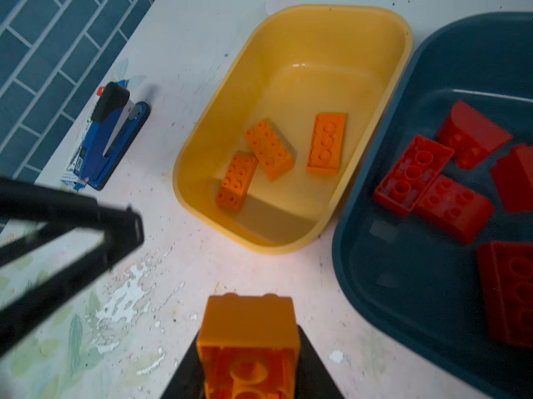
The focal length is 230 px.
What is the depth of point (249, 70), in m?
0.27
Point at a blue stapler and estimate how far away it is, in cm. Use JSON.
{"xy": [109, 138], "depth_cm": 35.0}
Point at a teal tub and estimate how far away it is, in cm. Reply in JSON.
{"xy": [423, 276], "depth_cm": 19.1}
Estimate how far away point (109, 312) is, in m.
0.29
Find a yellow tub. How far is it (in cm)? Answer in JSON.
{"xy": [320, 52], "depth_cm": 27.4}
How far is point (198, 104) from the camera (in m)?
0.35
